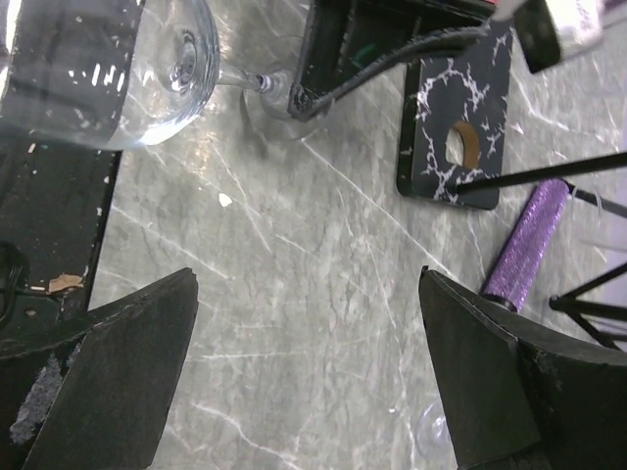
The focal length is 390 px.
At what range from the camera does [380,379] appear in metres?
0.37

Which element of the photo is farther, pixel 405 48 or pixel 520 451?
pixel 405 48

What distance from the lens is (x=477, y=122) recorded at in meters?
0.41

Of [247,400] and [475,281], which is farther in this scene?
[475,281]

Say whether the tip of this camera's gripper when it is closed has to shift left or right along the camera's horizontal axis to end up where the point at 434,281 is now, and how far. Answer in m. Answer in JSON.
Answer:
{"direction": "right", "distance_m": 0.044}

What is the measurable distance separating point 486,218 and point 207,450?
1.212 ft

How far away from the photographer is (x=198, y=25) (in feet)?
0.45

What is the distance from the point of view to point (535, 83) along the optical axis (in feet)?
1.61

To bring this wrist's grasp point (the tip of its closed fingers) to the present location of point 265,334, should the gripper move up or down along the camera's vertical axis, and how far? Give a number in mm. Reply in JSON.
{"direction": "down", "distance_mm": 63}

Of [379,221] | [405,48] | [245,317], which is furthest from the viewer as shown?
[379,221]

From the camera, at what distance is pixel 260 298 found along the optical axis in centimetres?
30.5

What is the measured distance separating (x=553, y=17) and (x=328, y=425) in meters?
0.34

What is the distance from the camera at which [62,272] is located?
235mm

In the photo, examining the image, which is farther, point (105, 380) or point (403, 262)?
point (403, 262)

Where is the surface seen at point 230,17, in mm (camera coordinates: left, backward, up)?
(67, -285, 161)

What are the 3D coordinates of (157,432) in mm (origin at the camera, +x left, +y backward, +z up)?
(49, -115, -60)

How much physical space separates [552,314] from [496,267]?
15.9cm

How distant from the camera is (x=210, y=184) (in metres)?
0.28

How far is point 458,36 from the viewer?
8.57 inches

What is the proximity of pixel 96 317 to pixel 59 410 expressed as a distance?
0.03 meters

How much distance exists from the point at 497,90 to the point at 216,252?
34.9 cm

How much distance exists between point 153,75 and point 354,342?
0.29 meters

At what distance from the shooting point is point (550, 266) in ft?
1.72

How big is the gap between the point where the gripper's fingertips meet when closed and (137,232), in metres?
0.16

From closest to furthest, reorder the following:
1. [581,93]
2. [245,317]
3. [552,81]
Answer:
[245,317] → [552,81] → [581,93]

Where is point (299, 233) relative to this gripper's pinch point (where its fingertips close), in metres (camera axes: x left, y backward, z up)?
(0.013, -0.172, 0.018)

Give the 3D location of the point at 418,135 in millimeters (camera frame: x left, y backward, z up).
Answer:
(-93, -364, 92)
